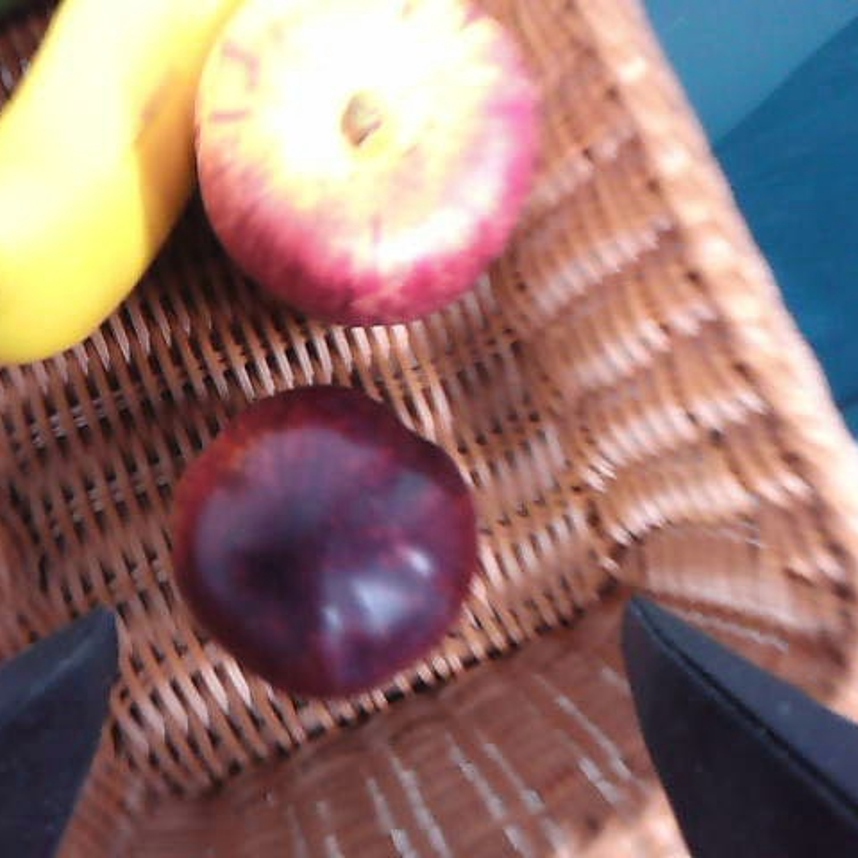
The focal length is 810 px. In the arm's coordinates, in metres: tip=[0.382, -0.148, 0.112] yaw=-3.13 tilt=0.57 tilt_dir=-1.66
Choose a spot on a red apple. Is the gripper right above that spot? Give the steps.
Red apple: pixel (363, 151)
Spot straight below the gripper: (373, 622)
Gap right in the picture ≈ -0.002 m
Gap up in the picture ≈ 0.084 m
Picture right, in the arm's axes = (cos(yaw), sin(yaw)) = (cos(-3.13), sin(-3.13)) = (-1.000, -0.012)
Picture up, in the arm's axes = (-sin(yaw), cos(yaw)) = (0.012, -1.000)
Move = gap right * picture right + gap up * picture up = -0.002 * (-1.000, -0.012) + 0.084 * (0.012, -1.000) = (0.003, -0.084) m
New position = tip + move = (0.382, -0.148) + (0.003, -0.084) = (0.385, -0.232) m
Distance to move = sqrt(0.003^2 + (-0.084)^2) = 0.084 m
Lined up (within 0.02 m)? 0.084 >= 0.02, so no
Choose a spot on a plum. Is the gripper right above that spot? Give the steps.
Plum: pixel (322, 538)
Spot straight below the gripper: (373, 622)
Gap right in the picture ≈ -0.009 m
Gap up in the picture ≈ 0.014 m
Picture right, in the arm's axes = (cos(yaw), sin(yaw)) = (cos(-3.13), sin(-3.13)) = (-1.000, -0.012)
Picture up, in the arm's axes = (-sin(yaw), cos(yaw)) = (0.012, -1.000)
Move = gap right * picture right + gap up * picture up = -0.009 * (-1.000, -0.012) + 0.014 * (0.012, -1.000) = (0.009, -0.014) m
New position = tip + move = (0.382, -0.148) + (0.009, -0.014) = (0.391, -0.162) m
Distance to move = sqrt(0.009^2 + (-0.014)^2) = 0.017 m
Lined up (within 0.02 m)? 0.017 < 0.02, so yes
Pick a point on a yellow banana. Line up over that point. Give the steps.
Yellow banana: pixel (38, 199)
Spot straight below the gripper: (373, 622)
Gap right in the picture ≈ -0.059 m
Gap up in the picture ≈ 0.074 m
Picture right, in the arm's axes = (cos(yaw), sin(yaw)) = (cos(-3.13), sin(-3.13)) = (-1.000, -0.012)
Picture up, in the arm's axes = (-sin(yaw), cos(yaw)) = (0.012, -1.000)
Move = gap right * picture right + gap up * picture up = -0.059 * (-1.000, -0.012) + 0.074 * (0.012, -1.000) = (0.060, -0.073) m
New position = tip + move = (0.382, -0.148) + (0.060, -0.073) = (0.442, -0.221) m
Distance to move = sqrt(0.060^2 + (-0.073)^2) = 0.094 m
Lined up to begin with (within 0.02 m)? 0.094 >= 0.02, so no
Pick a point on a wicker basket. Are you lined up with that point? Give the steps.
Wicker basket: pixel (717, 410)
Spot straight below the gripper: (373, 622)
Gap right in the picture ≈ 0.072 m
Gap up in the picture ≈ 0.042 m
Picture right, in the arm's axes = (cos(yaw), sin(yaw)) = (cos(-3.13), sin(-3.13)) = (-1.000, -0.012)
Picture up, in the arm's axes = (-sin(yaw), cos(yaw)) = (0.012, -1.000)
Move = gap right * picture right + gap up * picture up = 0.072 * (-1.000, -0.012) + 0.042 * (0.012, -1.000) = (-0.071, -0.043) m
New position = tip + move = (0.382, -0.148) + (-0.071, -0.043) = (0.311, -0.191) m
Distance to move = sqrt((-0.071)^2 + (-0.043)^2) = 0.083 m
Lined up (within 0.02 m)? 0.083 >= 0.02, so no
